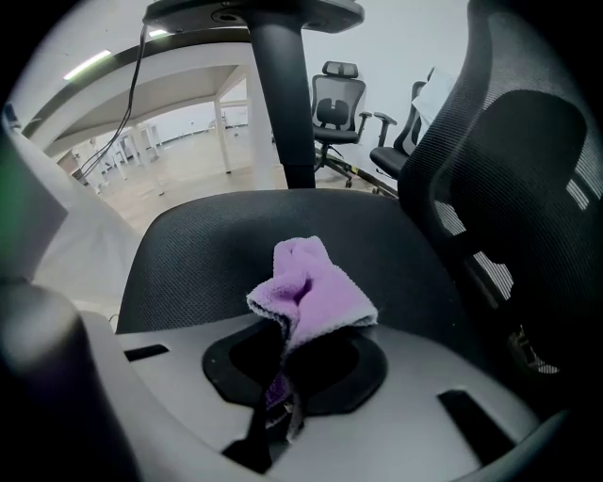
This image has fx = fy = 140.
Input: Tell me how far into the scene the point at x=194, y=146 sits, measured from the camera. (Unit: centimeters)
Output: 203.4 cm
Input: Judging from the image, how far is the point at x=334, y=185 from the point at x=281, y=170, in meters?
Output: 0.553 m
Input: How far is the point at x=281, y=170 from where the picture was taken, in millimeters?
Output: 1348 mm
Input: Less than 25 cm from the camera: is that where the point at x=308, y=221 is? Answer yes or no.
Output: yes
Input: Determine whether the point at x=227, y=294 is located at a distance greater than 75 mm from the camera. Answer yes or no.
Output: yes
